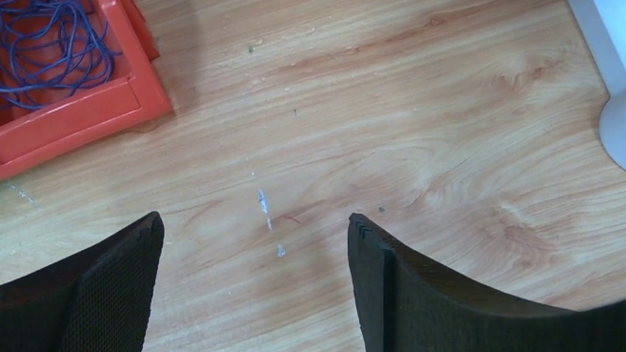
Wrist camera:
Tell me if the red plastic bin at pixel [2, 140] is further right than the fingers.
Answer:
no
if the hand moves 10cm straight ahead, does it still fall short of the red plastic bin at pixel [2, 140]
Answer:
no
